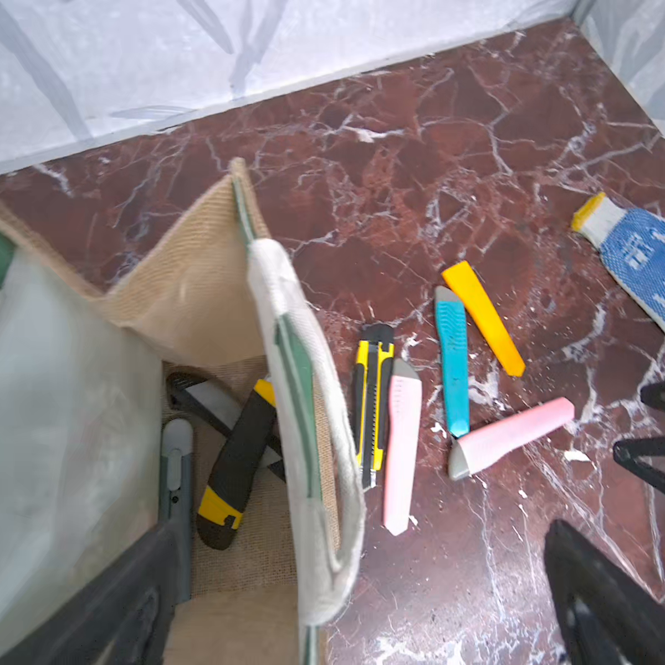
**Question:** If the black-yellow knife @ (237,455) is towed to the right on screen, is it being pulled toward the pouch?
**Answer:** No.

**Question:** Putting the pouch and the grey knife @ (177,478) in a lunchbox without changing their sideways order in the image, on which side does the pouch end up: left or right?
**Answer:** Left.

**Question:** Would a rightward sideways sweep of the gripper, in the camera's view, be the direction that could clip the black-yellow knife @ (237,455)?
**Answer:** No.

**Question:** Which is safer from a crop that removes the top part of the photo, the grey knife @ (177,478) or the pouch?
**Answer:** The grey knife.

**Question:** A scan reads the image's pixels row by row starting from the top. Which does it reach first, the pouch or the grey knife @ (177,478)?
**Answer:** The pouch.

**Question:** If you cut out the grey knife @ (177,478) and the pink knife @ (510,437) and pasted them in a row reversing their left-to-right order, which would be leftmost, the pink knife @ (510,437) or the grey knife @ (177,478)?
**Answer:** The pink knife.

